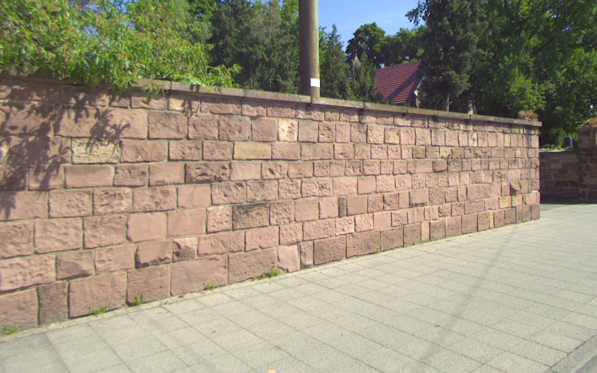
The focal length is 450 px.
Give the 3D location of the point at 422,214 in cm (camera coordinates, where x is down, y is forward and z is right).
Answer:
(40, 670, 185)

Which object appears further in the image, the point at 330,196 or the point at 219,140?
the point at 330,196

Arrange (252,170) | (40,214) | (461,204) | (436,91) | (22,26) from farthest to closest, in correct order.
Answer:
(436,91)
(461,204)
(252,170)
(40,214)
(22,26)

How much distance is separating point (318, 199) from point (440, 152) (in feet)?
8.48

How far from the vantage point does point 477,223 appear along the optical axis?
7.67m

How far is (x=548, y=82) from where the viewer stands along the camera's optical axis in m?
26.6

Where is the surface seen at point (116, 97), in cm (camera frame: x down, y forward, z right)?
(-75, 394, -158)

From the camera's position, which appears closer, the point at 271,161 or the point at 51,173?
the point at 51,173

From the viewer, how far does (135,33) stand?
17.5 ft

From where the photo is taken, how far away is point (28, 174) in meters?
3.56

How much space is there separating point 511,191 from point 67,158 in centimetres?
755

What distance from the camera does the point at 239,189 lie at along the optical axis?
473 centimetres

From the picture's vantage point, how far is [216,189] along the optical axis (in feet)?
15.0

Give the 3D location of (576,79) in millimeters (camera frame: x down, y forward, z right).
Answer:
(-7059, 30156, 19258)

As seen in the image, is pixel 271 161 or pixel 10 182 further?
pixel 271 161

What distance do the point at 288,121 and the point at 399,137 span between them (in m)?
1.96

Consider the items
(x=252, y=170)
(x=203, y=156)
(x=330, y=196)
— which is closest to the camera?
(x=203, y=156)

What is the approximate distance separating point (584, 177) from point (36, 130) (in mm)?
13569

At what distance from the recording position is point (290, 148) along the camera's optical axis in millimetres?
5129

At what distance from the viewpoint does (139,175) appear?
407 centimetres

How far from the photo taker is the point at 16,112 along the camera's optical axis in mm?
3464

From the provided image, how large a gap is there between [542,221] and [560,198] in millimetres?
5143

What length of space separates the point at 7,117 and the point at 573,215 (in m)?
10.6
